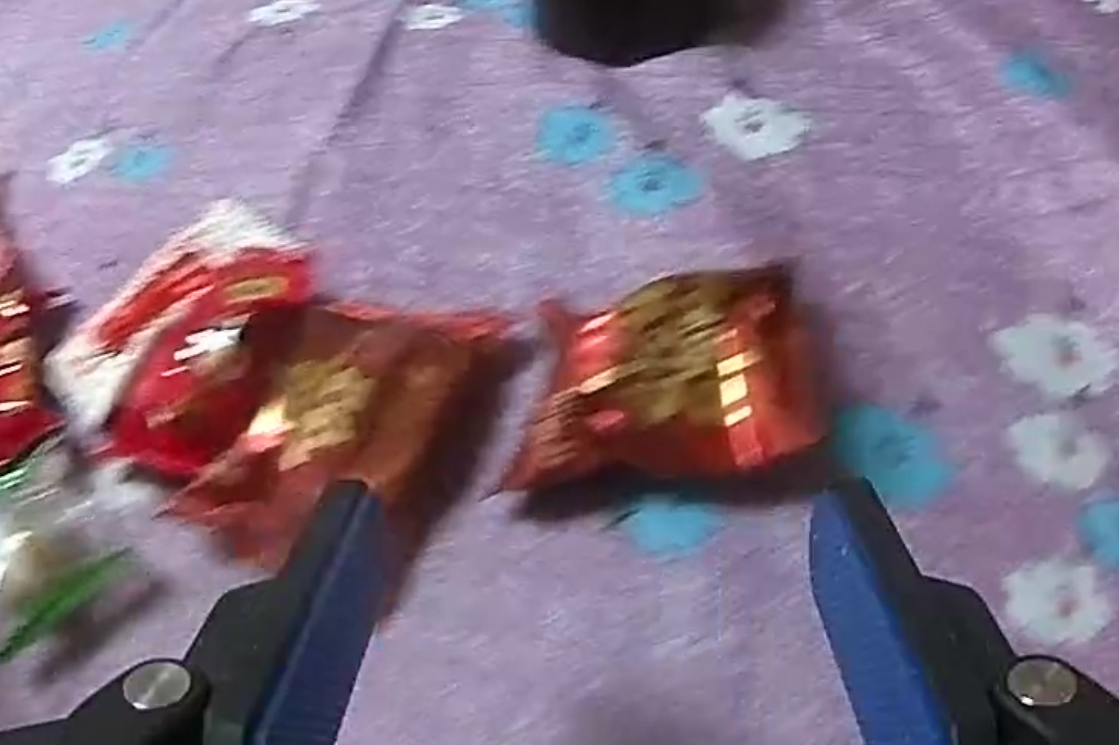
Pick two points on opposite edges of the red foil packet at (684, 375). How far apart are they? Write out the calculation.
Physical size: about 5.2 cm
Edge pixels: (548, 387), (812, 365)
Size in pixels = sqrt((812 - 548)^2 + (387 - 365)^2) = 265 px
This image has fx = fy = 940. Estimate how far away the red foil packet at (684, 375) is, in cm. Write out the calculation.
Depth = focal length * physical size / size in pixels = 940 * 5.2 / 265 = 18.4 cm
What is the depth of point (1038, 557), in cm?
16.0
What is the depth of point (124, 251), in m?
0.256
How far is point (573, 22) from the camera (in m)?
0.275
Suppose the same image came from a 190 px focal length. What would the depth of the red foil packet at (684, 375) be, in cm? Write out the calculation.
Depth = focal length * physical size / size in pixels = 190 * 5.2 / 265 = 3.7 cm
